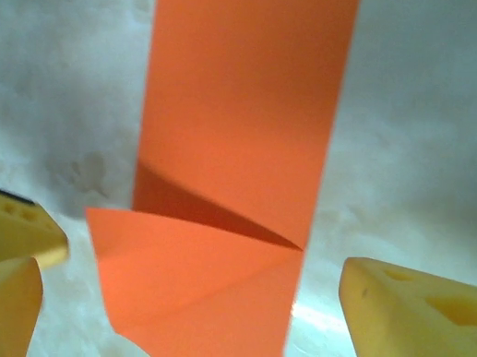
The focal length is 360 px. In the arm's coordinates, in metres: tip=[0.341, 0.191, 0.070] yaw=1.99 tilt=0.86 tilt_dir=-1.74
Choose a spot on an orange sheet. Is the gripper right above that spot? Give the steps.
Orange sheet: pixel (200, 265)
Where the gripper would land: (300, 230)
Offset right in the image ≈ -0.050 m
Offset up in the image ≈ -0.026 m
Image right, in the arm's axes = (cos(yaw), sin(yaw)) = (cos(1.99), sin(1.99)) = (-0.407, 0.913)
Image up, in the arm's axes = (-sin(yaw), cos(yaw)) = (-0.913, -0.407)
Move = offset right × image right + offset up × image up = -0.050 × (-0.407, 0.913) + (-0.026) × (-0.913, -0.407) = (0.044, -0.035) m
New position = tip + move = (0.341, 0.191) + (0.044, -0.035) = (0.385, 0.156) m
Length of the move = √(0.044² + (-0.035)²) = 0.056 m
Lined up (within 0.02 m)? 0.056 ≥ 0.02, so no
